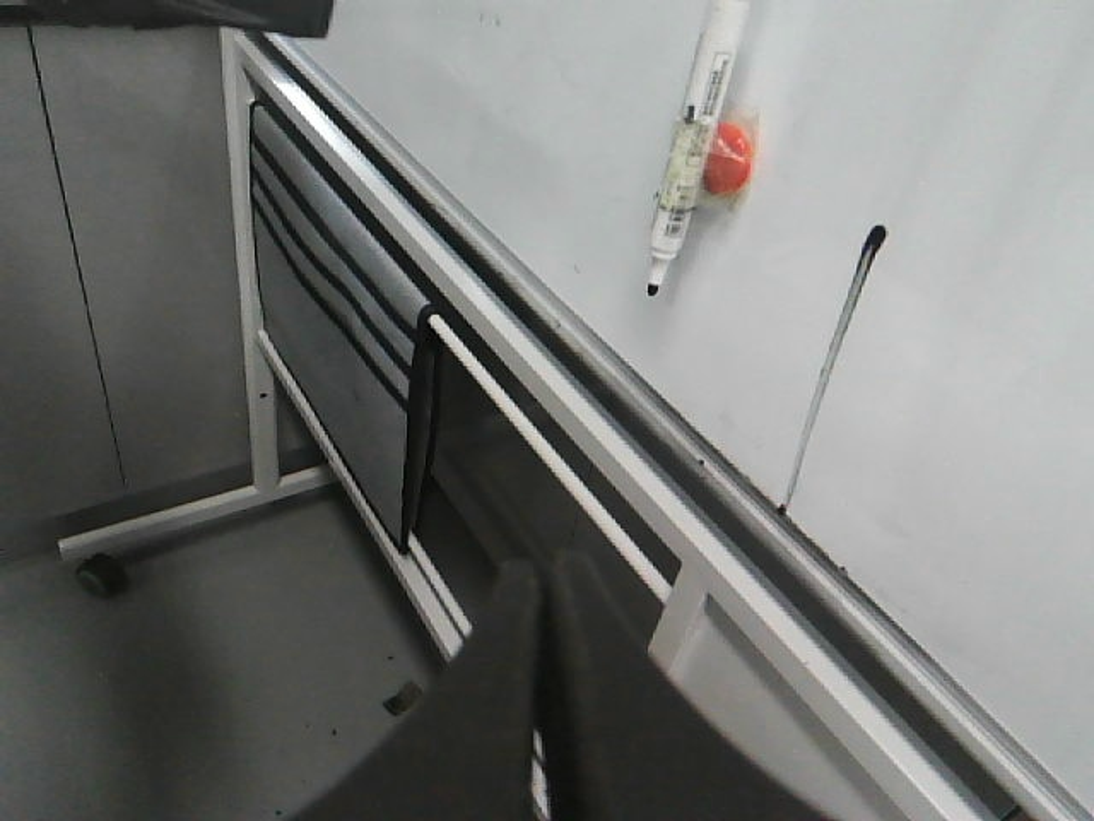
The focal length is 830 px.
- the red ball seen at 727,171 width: 1.7 centimeters
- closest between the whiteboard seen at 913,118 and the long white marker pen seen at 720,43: The whiteboard
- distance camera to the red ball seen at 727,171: 33.8 centimeters
